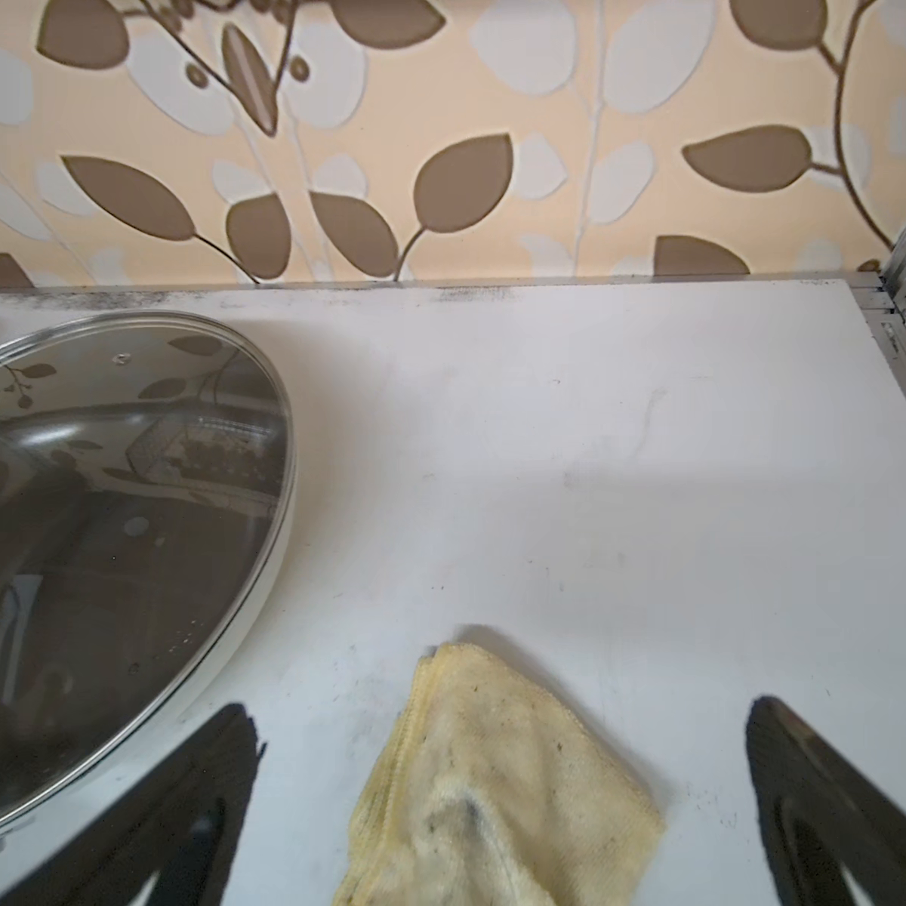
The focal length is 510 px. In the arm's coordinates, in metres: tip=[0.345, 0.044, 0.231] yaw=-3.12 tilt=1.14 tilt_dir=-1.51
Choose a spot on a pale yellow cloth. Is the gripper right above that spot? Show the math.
Pale yellow cloth: at (500, 813)
Going straight down, the gripper lands at: (522, 824)
Offset right in the image ≈ -0.010 m
Offset up in the image ≈ 0.004 m
Image right, in the arm's axes = (cos(yaw), sin(yaw)) = (cos(-3.12), sin(-3.12)) = (-1.000, -0.022)
Image up, in the arm's axes = (-sin(yaw), cos(yaw)) = (0.022, -1.000)
Move = offset right × image right + offset up × image up = -0.010 × (-1.000, -0.022) + 0.004 × (0.022, -1.000) = (0.010, -0.004) m
Target = tip + move = (0.345, 0.044) + (0.010, -0.004) = (0.355, 0.040) m
Distance to move = √(0.010² + (-0.004)²) = 0.011 m
Lined up (within 0.02 m)? 0.011 < 0.02, so yes
